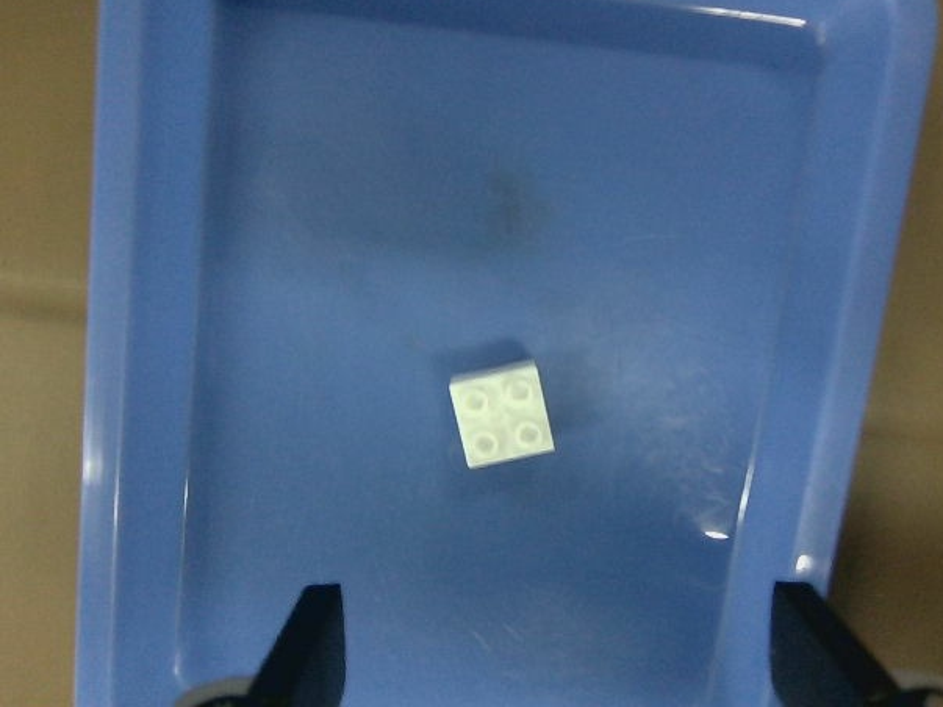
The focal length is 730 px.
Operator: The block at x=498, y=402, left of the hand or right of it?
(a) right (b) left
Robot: b
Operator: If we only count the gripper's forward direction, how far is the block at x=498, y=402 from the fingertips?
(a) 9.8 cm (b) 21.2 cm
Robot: a
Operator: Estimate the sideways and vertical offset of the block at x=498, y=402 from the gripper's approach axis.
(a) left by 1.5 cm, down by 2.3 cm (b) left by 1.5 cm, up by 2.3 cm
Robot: b
